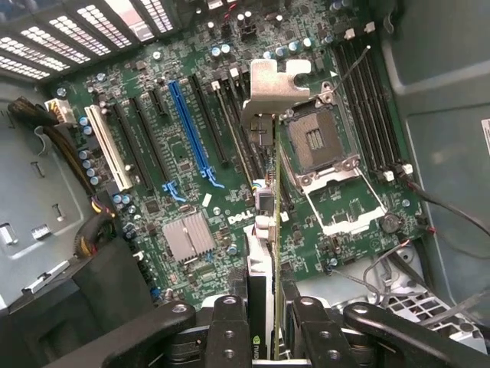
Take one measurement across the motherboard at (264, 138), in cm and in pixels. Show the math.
Real size ≈ 30.7 cm
Opposite edges: (109, 195), (390, 93)
Size in pixels = √((390 − 109)² + (195 − 93)²) = 299 px
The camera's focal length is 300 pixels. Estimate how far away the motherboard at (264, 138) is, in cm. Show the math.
Distance = focal length × real size / size in pixels = 300 × 30.7 / 299 = 30.8 cm
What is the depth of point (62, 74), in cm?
28.7
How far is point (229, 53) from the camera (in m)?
0.295
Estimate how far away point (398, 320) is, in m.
0.094
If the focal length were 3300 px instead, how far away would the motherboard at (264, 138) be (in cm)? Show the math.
Distance = focal length × real size / size in pixels = 3300 × 30.7 / 299 = 338.8 cm
